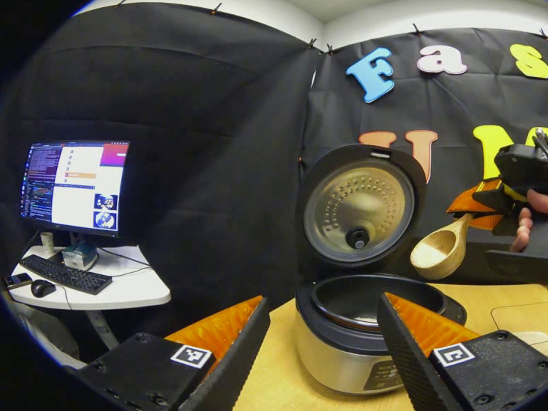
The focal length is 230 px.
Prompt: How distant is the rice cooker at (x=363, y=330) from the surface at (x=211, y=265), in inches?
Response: 30.1

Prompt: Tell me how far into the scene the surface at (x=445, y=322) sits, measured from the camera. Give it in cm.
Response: 7.7

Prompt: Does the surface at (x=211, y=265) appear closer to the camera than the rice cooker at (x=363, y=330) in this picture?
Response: No

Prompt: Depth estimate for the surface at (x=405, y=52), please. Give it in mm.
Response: 677

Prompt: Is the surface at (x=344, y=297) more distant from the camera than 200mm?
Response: Yes

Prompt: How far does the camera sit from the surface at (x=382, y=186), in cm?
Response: 31.7

